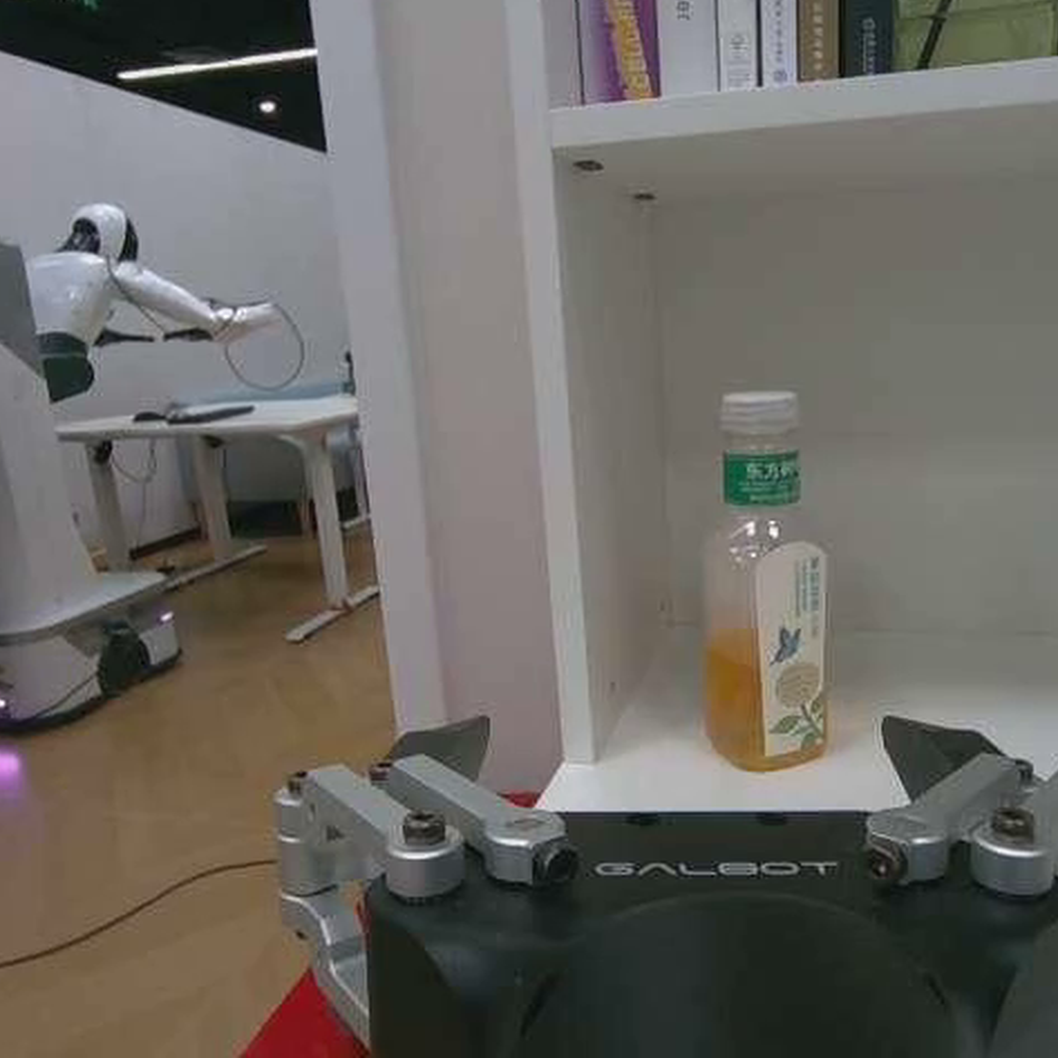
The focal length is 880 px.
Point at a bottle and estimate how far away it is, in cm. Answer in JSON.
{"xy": [766, 578], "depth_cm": 45.3}
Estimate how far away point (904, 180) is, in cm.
57.1
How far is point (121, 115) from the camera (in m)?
3.903
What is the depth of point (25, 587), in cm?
224.6
